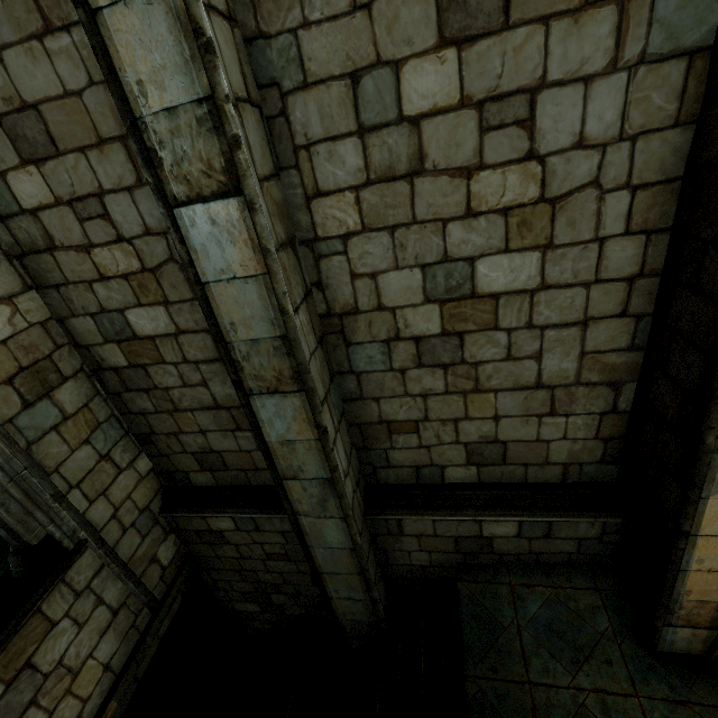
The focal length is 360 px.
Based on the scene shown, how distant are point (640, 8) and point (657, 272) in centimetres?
180

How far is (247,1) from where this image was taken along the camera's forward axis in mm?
2484

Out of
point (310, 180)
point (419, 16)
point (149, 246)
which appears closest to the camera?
point (419, 16)

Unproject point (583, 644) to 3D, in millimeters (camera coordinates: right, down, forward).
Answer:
(2465, 3128, 3934)

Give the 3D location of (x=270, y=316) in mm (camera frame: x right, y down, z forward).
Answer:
(-720, -344, 2934)

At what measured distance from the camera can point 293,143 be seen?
289cm

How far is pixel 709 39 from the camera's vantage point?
7.37ft

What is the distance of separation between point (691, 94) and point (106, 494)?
6899mm

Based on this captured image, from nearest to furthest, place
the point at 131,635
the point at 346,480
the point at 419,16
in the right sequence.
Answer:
the point at 419,16
the point at 346,480
the point at 131,635

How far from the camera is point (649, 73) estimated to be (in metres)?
2.37

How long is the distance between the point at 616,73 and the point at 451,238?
4.72 ft

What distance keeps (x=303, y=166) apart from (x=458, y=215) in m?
1.35

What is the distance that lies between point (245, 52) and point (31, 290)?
138 inches

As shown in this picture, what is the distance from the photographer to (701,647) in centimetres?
362

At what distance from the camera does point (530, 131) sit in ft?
8.61

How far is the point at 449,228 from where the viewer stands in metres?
3.05

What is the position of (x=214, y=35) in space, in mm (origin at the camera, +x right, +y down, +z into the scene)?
(-903, -2027, 2248)

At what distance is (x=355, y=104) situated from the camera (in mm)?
2699

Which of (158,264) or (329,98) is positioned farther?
(158,264)

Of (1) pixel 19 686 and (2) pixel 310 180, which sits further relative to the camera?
(1) pixel 19 686

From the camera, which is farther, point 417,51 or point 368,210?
point 368,210

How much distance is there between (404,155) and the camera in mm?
2822

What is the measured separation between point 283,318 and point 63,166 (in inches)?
101
